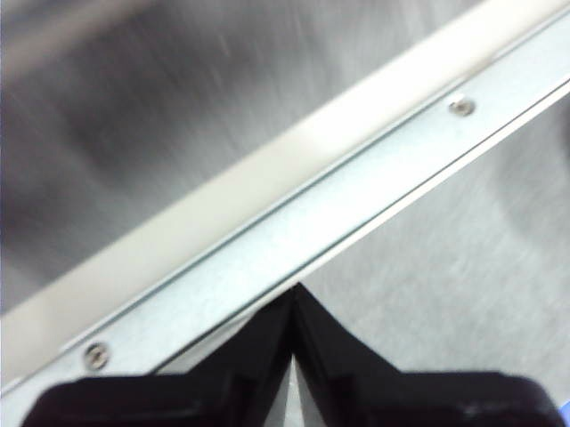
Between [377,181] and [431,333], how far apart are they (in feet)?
0.573

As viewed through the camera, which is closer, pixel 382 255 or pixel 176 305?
pixel 176 305

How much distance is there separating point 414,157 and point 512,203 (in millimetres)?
176

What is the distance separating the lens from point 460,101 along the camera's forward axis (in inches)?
5.74

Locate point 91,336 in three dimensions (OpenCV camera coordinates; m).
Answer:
(-0.068, 0.041, 0.137)

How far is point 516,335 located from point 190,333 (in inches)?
9.82

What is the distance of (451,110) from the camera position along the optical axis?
0.144 metres

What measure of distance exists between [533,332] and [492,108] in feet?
0.703

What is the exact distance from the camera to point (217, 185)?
0.171 meters

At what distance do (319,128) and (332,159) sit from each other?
19 mm

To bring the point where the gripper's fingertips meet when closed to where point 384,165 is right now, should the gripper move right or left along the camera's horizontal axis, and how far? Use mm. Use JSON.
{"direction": "right", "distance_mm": 31}

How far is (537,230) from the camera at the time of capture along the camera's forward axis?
0.927 feet

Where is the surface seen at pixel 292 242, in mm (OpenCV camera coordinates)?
(0, 9, 135)

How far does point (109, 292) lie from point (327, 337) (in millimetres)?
103

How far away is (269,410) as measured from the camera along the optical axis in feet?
0.281

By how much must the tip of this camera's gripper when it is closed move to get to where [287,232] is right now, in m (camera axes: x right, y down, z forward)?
(-0.003, -0.023, 0.014)

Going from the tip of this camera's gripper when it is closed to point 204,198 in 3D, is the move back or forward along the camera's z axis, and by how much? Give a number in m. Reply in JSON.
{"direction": "forward", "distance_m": 0.046}

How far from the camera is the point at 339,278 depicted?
0.255 metres

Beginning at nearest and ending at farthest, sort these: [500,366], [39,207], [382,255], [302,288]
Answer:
[302,288], [39,207], [382,255], [500,366]

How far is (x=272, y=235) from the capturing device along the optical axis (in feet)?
0.455

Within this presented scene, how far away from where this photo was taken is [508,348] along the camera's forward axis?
0.933 ft

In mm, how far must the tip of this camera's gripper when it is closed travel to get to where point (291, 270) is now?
13

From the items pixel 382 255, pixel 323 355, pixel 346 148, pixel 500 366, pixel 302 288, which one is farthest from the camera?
pixel 500 366

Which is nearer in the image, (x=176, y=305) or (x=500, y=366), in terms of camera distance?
(x=176, y=305)

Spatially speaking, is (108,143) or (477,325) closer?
(108,143)

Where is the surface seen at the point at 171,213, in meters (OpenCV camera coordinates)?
(-0.051, 0.000, 0.171)

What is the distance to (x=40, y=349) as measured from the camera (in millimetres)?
152
